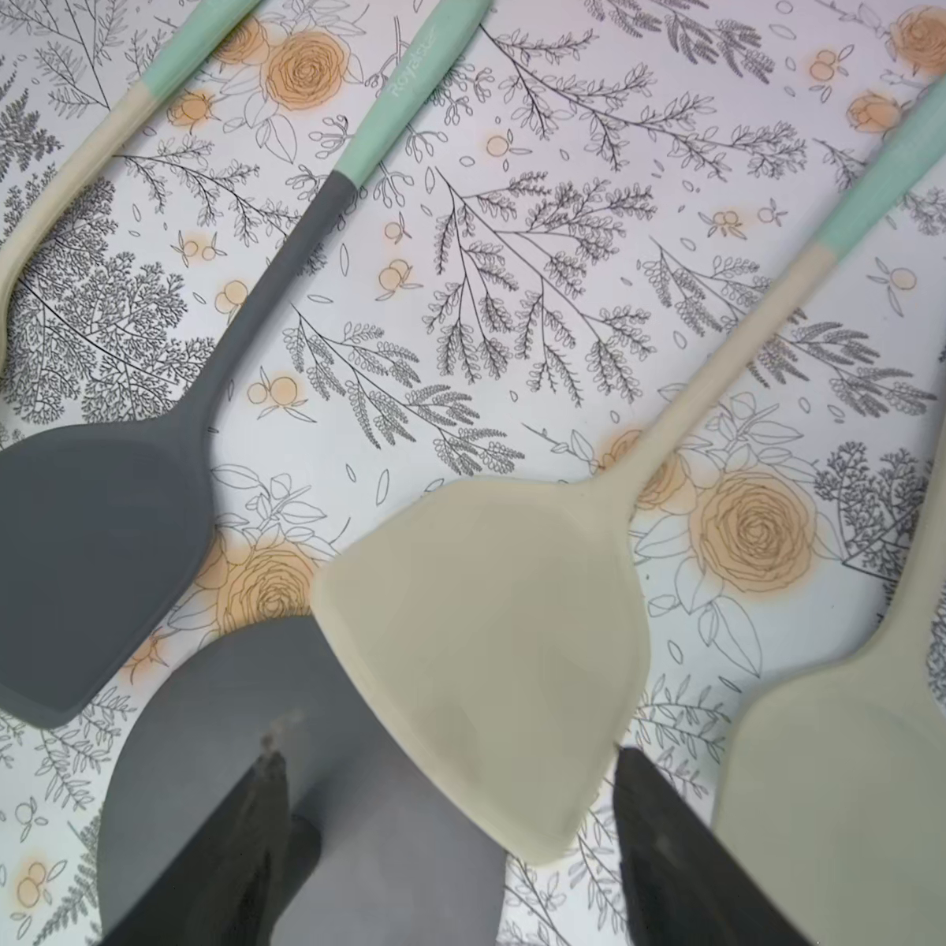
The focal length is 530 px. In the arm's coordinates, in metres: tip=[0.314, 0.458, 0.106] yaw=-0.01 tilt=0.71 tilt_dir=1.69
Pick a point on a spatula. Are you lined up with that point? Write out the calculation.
Spatula: at (880, 836)
Going straight down, the gripper lands at: (475, 702)
Offset right in the image ≈ 0.114 m
Offset up in the image ≈ -0.029 m
Image right, in the arm's axes = (cos(yaw), sin(yaw)) = (cos(-0.01), sin(-0.01)) = (1.000, -0.010)
Image up, in the arm's axes = (-sin(yaw), cos(yaw)) = (0.010, 1.000)
Move = offset right × image right + offset up × image up = 0.114 × (1.000, -0.010) + (-0.029) × (0.010, 1.000) = (0.114, -0.030) m
Goal = tip + move = (0.314, 0.458) + (0.114, -0.030) = (0.428, 0.428) m
Length of the move = √(0.114² + (-0.030)²) = 0.118 m
Lined up (within 0.02 m)? 0.118 ≥ 0.02, so no
